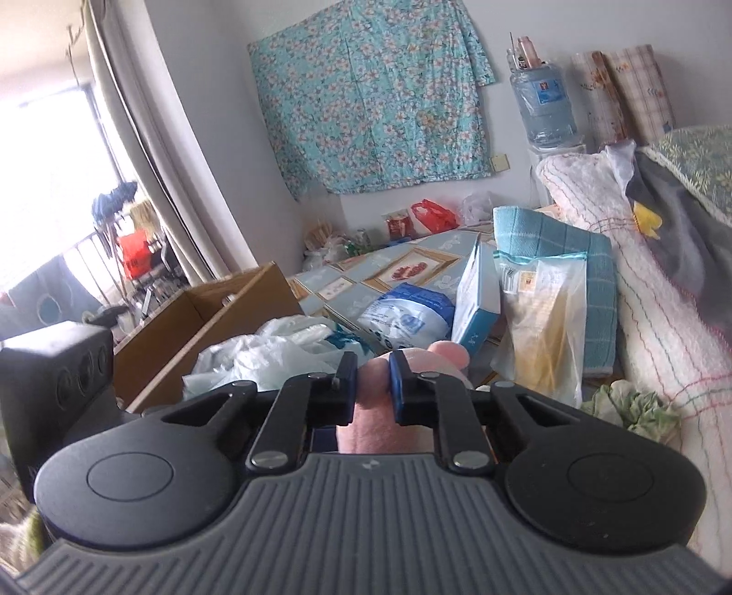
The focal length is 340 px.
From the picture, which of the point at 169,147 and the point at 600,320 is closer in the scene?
the point at 600,320

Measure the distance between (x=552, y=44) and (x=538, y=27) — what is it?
0.14 meters

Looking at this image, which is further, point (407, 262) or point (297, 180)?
point (297, 180)

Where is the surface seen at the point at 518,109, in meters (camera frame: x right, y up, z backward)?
(0.870, 1.007, -1.731)

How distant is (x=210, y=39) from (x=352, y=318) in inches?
89.10

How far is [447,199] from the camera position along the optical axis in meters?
2.05

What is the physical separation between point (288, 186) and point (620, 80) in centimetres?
238.1

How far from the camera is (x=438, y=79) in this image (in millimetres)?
1760

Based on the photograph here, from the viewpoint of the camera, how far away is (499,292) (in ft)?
1.13

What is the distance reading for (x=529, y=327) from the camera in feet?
0.96

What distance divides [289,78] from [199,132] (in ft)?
2.40

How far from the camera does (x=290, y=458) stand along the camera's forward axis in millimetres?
58

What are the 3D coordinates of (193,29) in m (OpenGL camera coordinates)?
(-1.137, 1.593, -1.536)

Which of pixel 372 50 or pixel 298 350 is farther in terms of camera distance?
pixel 372 50

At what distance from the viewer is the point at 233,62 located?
6.159ft

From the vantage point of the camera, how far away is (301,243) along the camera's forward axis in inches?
91.10

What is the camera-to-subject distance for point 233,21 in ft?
5.89

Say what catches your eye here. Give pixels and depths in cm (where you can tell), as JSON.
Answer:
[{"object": "open cardboard box", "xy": [220, 316], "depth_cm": 45.2}, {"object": "pink plush toy", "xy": [373, 408]}]
